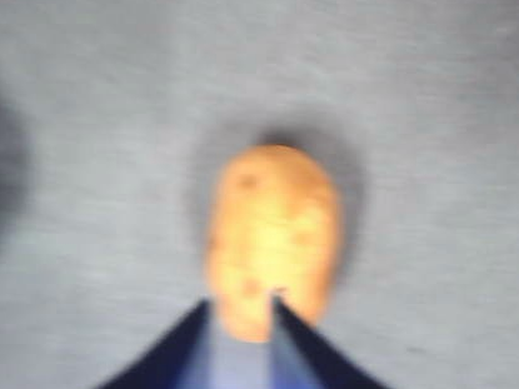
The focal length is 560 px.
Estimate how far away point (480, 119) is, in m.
0.27
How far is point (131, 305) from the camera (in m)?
0.33
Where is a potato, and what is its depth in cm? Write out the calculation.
Position in the image: (277, 215)
Opposite edges: (264, 341), (284, 147)
Size in pixels = √((284 - 264)² + (341 - 147)²) = 195 px
Real size ≈ 9.3 cm
Depth = focal length · real size / size in pixels = 560 · 9.3 / 195 = 26.7 cm
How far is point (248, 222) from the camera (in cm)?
25.8
